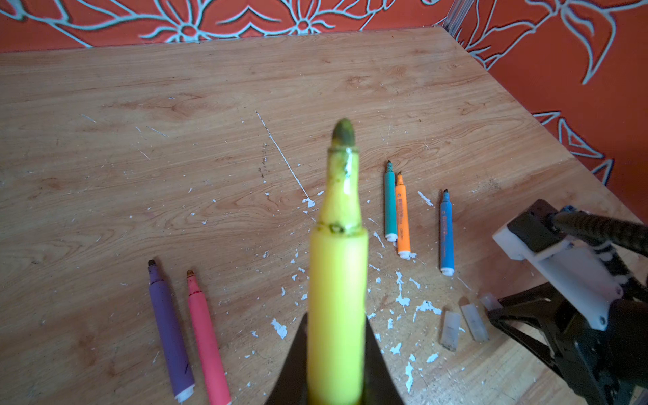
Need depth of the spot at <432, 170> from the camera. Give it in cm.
The spot at <432, 170> sits about 37.2 centimetres away.

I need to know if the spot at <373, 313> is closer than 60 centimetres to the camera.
Yes.

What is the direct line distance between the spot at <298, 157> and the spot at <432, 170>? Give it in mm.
Straight line: 217 millimetres.

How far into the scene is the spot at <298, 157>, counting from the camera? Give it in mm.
338 millimetres or so.

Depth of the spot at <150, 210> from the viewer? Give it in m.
About 0.265 metres from the camera.

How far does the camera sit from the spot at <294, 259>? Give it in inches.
Around 10.5 inches.

